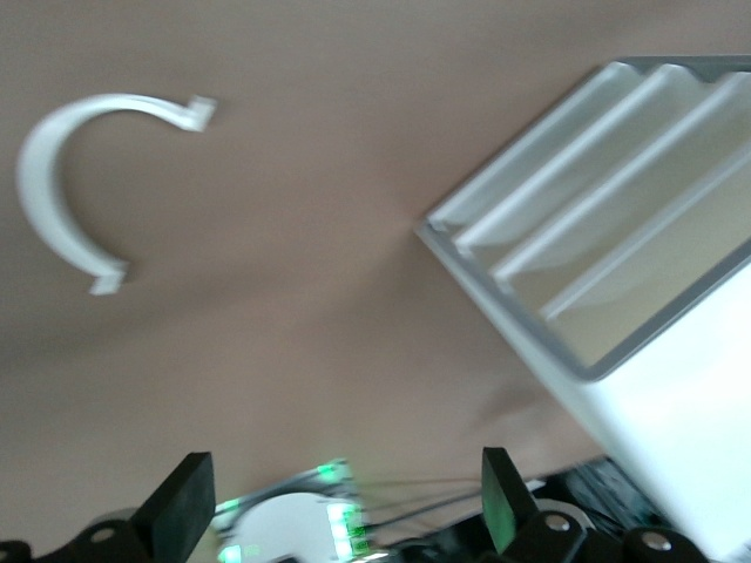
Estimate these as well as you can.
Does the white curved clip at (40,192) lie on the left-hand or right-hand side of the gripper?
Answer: left
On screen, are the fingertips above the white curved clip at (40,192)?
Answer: no
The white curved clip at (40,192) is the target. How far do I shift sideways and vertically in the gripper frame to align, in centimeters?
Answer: left 26.6 and up 12.0
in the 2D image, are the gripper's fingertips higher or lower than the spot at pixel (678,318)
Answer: lower
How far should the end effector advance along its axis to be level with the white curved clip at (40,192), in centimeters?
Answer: 21.3
